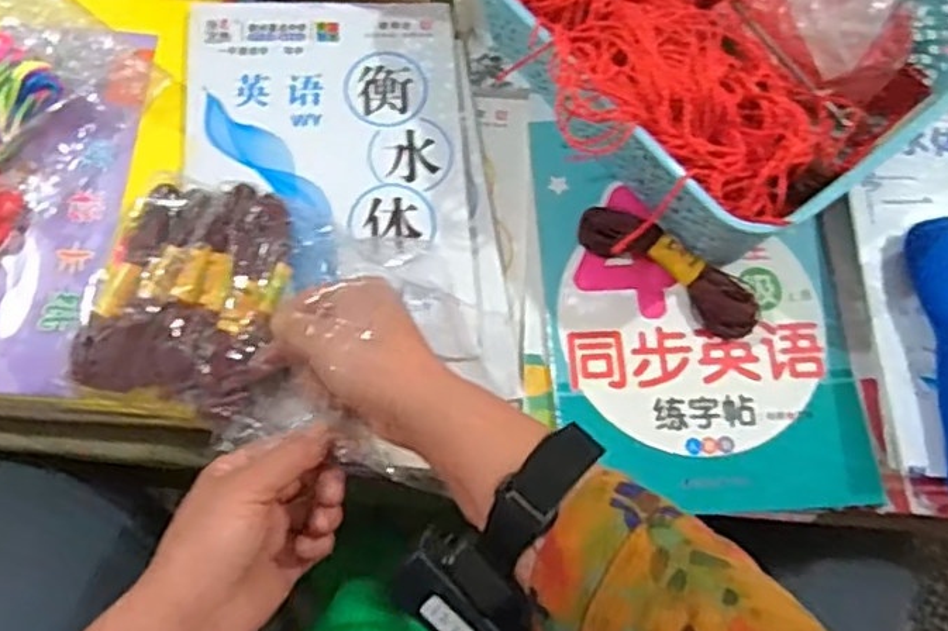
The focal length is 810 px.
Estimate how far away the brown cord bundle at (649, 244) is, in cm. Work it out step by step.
Edge pixels: (583, 213), (755, 326)
Real span ≈ 13.0 cm
Apparent span = √((755 − 583)² + (326 − 213)²) = 206 px
Distance from the camera = focal length × real span / apparent span = 810 × 13.0 / 206 = 51.1 cm
